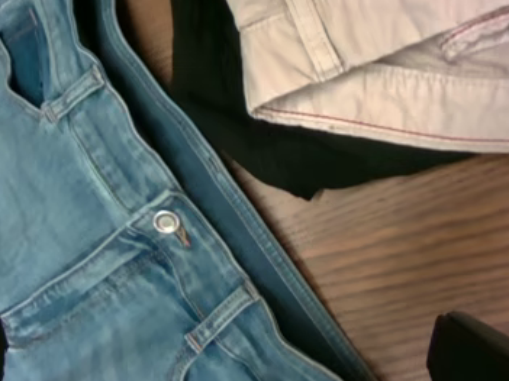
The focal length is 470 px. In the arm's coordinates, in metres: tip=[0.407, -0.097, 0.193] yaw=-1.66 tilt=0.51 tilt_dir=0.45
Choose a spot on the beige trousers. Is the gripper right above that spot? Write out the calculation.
Beige trousers: pixel (438, 6)
Where the gripper would land: (309, 222)
Offset right in the picture ≈ 0.063 m
Offset up in the picture ≈ 0.106 m
Picture right, in the arm's axes = (cos(yaw), sin(yaw)) = (cos(-1.66), sin(-1.66)) = (-0.089, -0.996)
Picture up, in the arm's axes = (-sin(yaw), cos(yaw)) = (0.996, -0.089)
Move = offset right * picture right + offset up * picture up = 0.063 * (-0.089, -0.996) + 0.106 * (0.996, -0.089) = (0.100, -0.072) m
New position = tip + move = (0.407, -0.097) + (0.100, -0.072) = (0.507, -0.169) m
Distance to move = sqrt(0.100^2 + (-0.072)^2) = 0.123 m
Lined up (within 0.02 m)? 0.123 >= 0.02, so no
